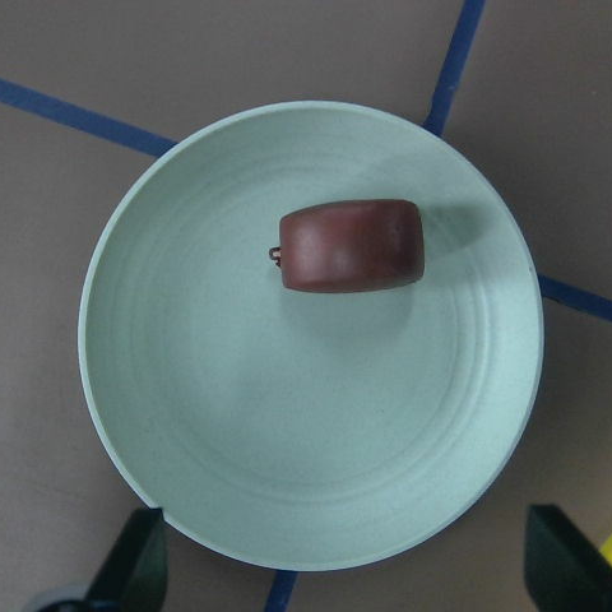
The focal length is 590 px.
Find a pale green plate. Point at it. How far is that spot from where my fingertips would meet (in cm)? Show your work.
Where the fingertips would meet: pixel (341, 519), depth ≈ 16.0 cm
Pale green plate: pixel (305, 430), depth ≈ 27.2 cm
Forward = object depth − fingertip depth = 27.2 − 16.0 = 11.2 cm
Right of the fingertips ≈ -0.8 cm
Down from the fingertips ≈ -0.1 cm
Total distance = √(forward² + right² + down²) = √(11.2² + (-0.8)² + (-0.1)²) = 11.2 cm
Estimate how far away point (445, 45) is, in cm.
27.7
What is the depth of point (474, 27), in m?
0.278
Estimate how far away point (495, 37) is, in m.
0.279
